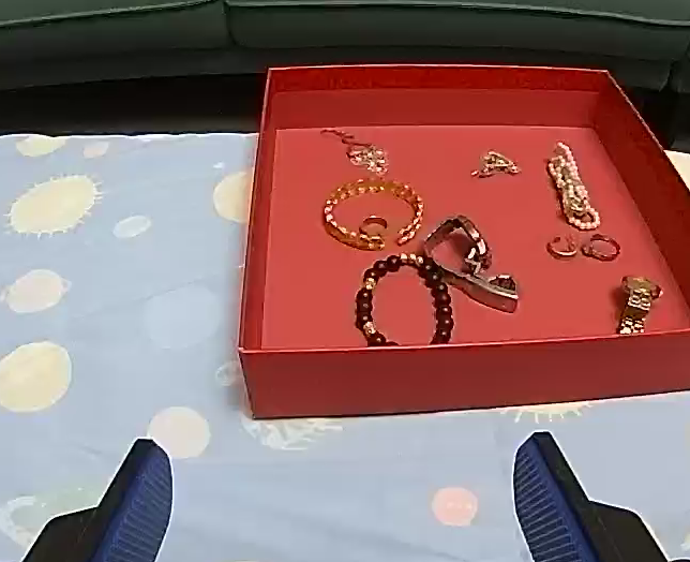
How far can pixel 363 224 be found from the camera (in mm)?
383

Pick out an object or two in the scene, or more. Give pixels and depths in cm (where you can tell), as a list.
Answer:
- red tray (493,381): 27.7 cm
- dark bead bracelet (409,302)
- amber bracelet (370,211)
- gold watch (638,302): 31.7 cm

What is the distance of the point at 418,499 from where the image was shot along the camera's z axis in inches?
10.45

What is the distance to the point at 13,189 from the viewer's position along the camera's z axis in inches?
16.60

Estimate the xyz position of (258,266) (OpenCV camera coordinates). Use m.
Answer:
(-0.043, -0.007, 0.330)

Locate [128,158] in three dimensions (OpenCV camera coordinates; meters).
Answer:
(-0.151, -0.086, 0.441)

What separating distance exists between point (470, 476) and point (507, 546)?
3.5 cm

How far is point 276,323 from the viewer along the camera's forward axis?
0.332 metres

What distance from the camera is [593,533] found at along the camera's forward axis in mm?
86

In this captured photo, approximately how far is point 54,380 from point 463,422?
0.200 meters

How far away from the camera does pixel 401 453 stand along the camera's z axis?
281mm

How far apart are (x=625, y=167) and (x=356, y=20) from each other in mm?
570

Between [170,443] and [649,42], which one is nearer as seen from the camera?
[170,443]

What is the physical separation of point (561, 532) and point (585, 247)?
0.980ft

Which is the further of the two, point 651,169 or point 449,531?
point 651,169

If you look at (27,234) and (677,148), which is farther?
(677,148)

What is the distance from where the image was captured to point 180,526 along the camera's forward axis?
0.843 ft

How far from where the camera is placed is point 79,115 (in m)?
1.190
